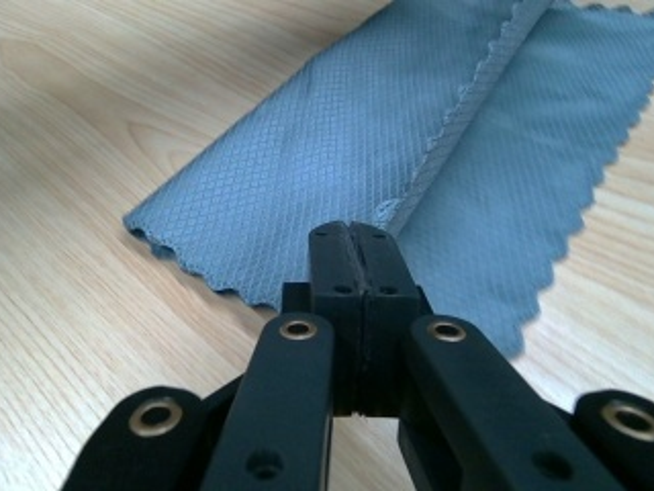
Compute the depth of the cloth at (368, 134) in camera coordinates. 0.182 m
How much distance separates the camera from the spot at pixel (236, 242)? 0.139 m
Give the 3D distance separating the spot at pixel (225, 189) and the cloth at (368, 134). 0.064 m
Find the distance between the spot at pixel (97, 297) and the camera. 0.142 m
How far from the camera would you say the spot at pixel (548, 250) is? 0.148 m
